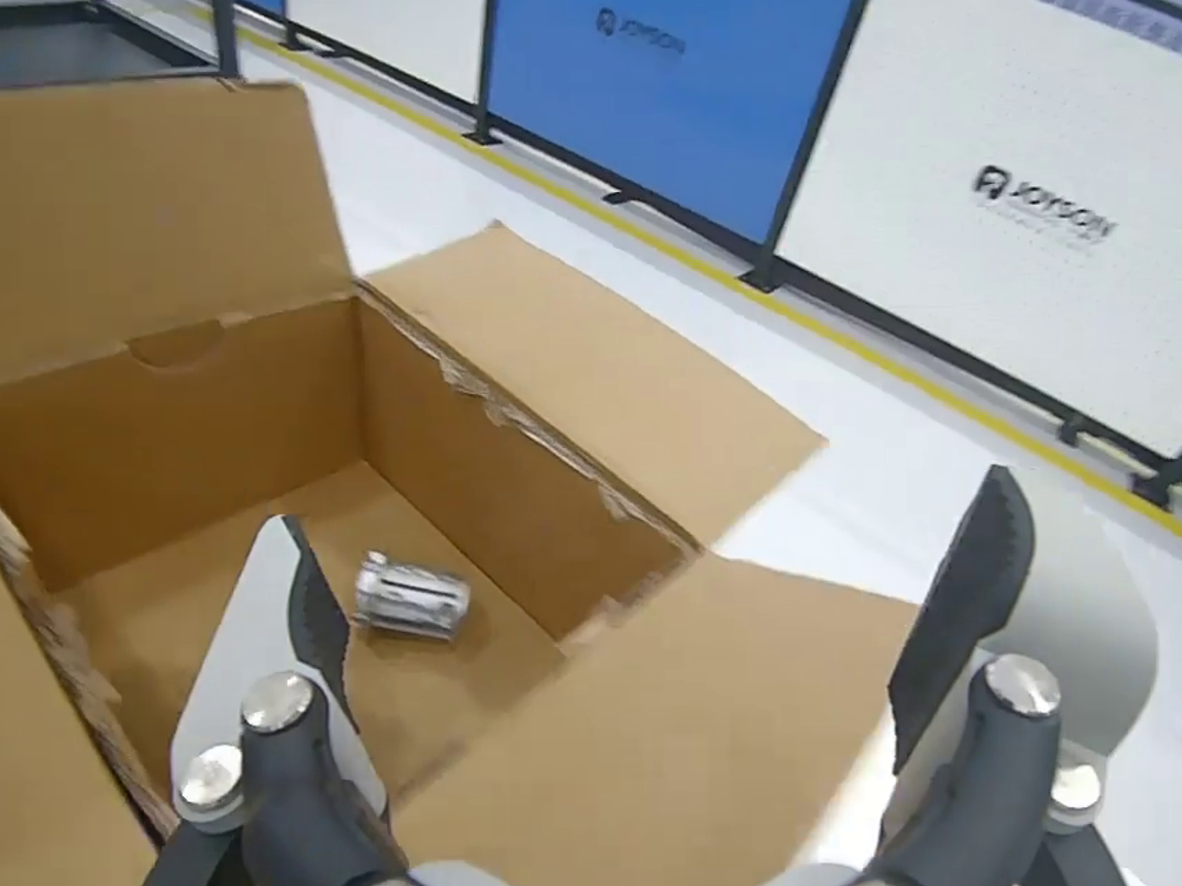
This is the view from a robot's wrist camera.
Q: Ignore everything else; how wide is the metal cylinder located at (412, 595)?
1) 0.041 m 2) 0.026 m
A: 1)
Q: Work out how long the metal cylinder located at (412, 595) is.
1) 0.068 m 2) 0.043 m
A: 1)
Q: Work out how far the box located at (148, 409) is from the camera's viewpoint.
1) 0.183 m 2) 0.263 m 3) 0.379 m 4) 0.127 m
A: 3)
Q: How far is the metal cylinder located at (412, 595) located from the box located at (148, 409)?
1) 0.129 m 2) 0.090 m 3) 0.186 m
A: 3)
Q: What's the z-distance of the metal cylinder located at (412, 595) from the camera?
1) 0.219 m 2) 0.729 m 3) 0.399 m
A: 3)
